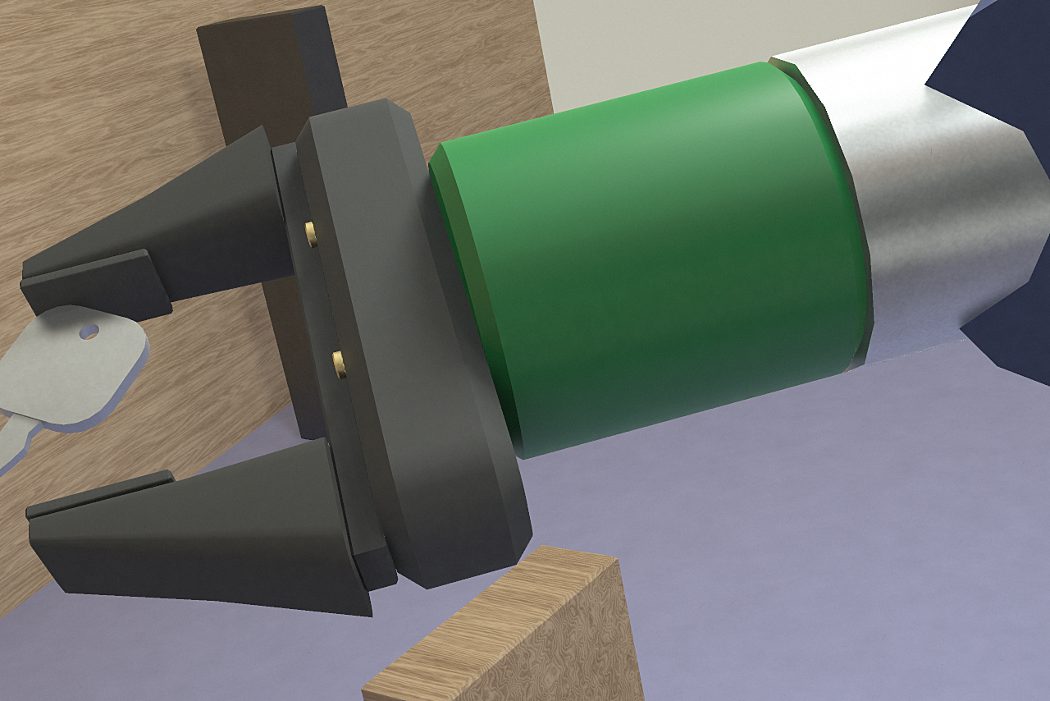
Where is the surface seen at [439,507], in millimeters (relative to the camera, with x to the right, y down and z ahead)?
(-14, 26, 231)

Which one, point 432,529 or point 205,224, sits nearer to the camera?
point 432,529

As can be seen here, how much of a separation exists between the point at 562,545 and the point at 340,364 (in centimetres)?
222.7

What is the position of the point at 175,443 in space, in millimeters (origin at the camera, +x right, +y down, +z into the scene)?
(-758, 202, 3077)

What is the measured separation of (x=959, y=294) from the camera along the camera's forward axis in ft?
0.84

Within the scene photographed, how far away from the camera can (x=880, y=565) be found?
2.17 meters

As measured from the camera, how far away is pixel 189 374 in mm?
3131

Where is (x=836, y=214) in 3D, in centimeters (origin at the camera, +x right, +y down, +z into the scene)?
(5.4, -2.4, 24.8)

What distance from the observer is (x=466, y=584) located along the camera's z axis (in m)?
2.38

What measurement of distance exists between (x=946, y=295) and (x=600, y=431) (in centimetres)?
6.7

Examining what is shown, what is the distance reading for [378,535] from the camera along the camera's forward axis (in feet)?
0.77

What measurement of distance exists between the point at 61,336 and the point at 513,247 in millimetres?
97

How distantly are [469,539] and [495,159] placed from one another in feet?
0.22

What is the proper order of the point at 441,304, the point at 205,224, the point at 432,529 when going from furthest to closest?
the point at 205,224, the point at 441,304, the point at 432,529

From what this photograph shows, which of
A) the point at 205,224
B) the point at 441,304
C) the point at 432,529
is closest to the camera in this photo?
the point at 432,529

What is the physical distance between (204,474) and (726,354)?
0.09 m

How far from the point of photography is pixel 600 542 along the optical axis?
95.79 inches

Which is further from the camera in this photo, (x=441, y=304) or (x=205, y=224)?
(x=205, y=224)

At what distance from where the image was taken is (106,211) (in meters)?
2.91

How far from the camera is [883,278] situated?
252 millimetres

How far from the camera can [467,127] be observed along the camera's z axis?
441.7cm

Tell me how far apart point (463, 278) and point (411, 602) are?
2.15 m
